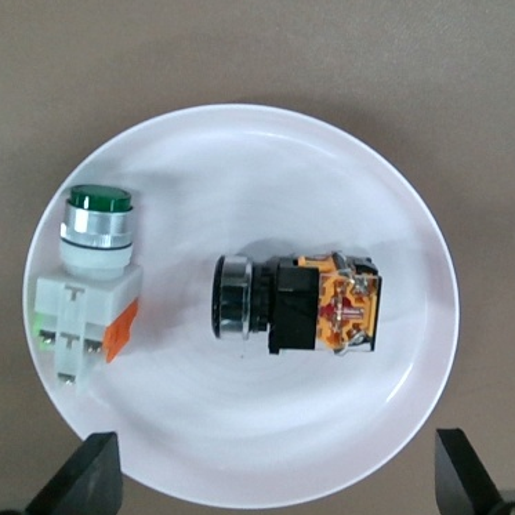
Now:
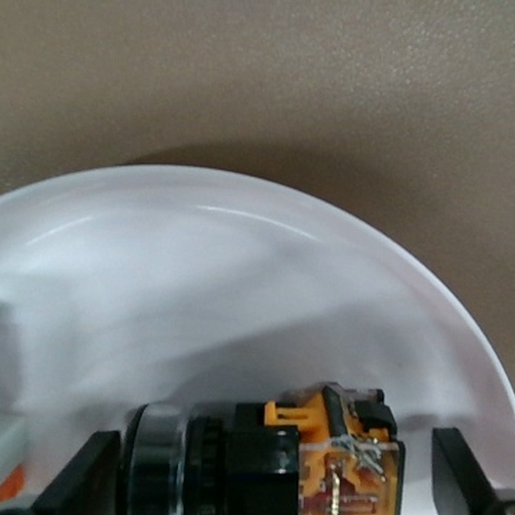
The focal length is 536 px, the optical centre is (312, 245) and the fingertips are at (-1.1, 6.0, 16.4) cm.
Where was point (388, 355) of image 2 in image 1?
[375, 234]
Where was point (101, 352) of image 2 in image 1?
[195, 226]
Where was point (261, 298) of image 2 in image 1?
[299, 194]
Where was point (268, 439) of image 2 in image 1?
[301, 272]
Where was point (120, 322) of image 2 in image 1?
[208, 206]
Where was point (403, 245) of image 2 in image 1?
[392, 163]
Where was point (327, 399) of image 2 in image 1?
[336, 259]
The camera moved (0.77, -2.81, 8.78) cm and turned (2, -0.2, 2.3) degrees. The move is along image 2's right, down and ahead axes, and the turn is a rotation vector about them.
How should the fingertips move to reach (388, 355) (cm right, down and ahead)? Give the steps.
Same point in image 1: (375, 234)
Lens distortion: small
Without the rotation = (375, 234) rotated by (-2, 0.2, -2.3) degrees = (377, 250)
Shift in y = 250 − 355 = -105 px
Pixels from centre = 250 − 245 = 5 px
Depth = (focal length × move down − pixels from centre × move ahead) ÷ shift = (536 × (-2.81) − 5 × 8.78) ÷ (-105) = (-1506.16 − 43.9) ÷ (-105) = -1550.06 ÷ (-105) = 14.8 cm
Right of the camera = (x − centre x) × depth ÷ focal length = (388 − 312) × 14.8 ÷ 536 = 2.1 cm
Down from the camera = (y − centre y) × depth ÷ focal length = (355 − 245) × 14.8 ÷ 536 = 3.0 cm
From the fingertips = (right, down, depth) − fingertips = (2.1, 3.0, 14.8) − (-1.1, 6.0, 16.4) = (3.2, -3.0, -1.6) cm
Between the fingers? no
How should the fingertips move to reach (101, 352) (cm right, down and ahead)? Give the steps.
Same point in image 1: (195, 226)
Lens distortion: small
Without the rotation = (195, 226) rotated by (-2, 0.2, -2.3) degrees = (197, 249)
Shift in y = 249 − 352 = -103 px
Pixels from centre = 249 − 245 = 4 px
Depth = (focal length × move down − pixels from centre × move ahead) ÷ shift = (536 × (-2.81) − 4 × 8.78) ÷ (-103) = (-1506.16 − 35.12) ÷ (-103) = -1541.28 ÷ (-103) = 15.0 cm
Right of the camera = (x − centre x) × depth ÷ focal length = (101 − 312) × 15.0 ÷ 536 = -5.9 cm
Down from the camera = (y − centre y) × depth ÷ focal length = (352 − 245) × 15.0 ÷ 536 = 3.0 cm
From the fingertips = (right, down, depth) − fingertips = (-5.9, 3.0, 15.0) − (-1.1, 6.0, 16.4) = (-4.8, -3.0, -1.4) cm
Between the fingers? no
